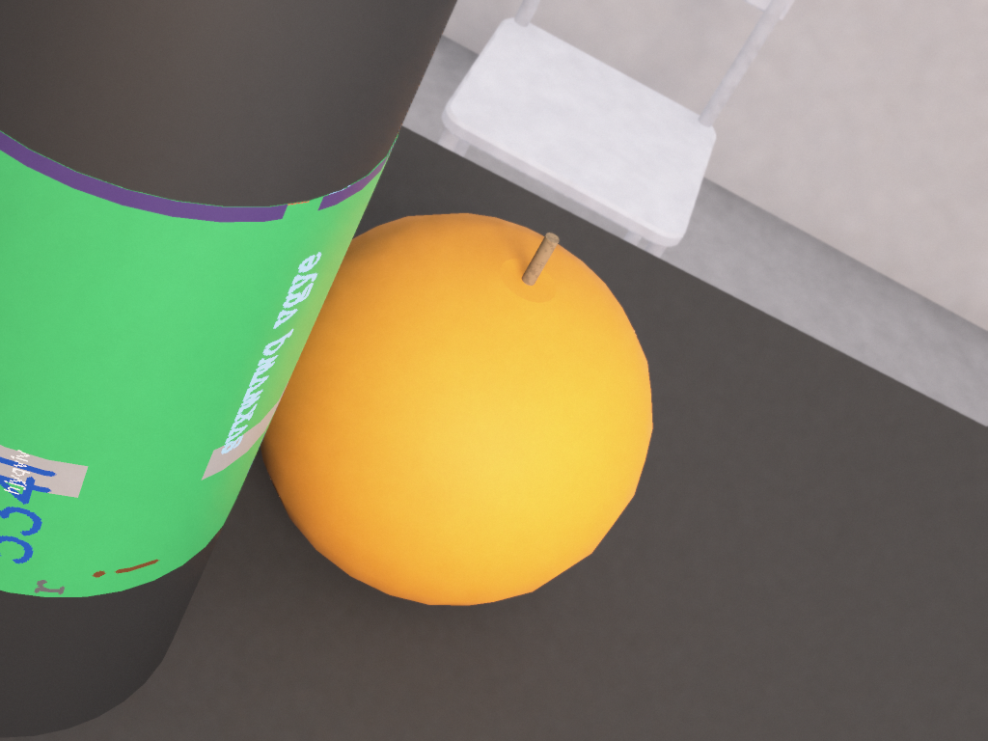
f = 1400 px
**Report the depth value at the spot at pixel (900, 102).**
122.6 in

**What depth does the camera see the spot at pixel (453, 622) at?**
10.8 in

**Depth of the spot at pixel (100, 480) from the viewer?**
7.1 in

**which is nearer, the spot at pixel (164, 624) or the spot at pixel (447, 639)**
the spot at pixel (164, 624)

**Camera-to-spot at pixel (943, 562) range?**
13.7 in

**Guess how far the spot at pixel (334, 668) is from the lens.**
10.1 in

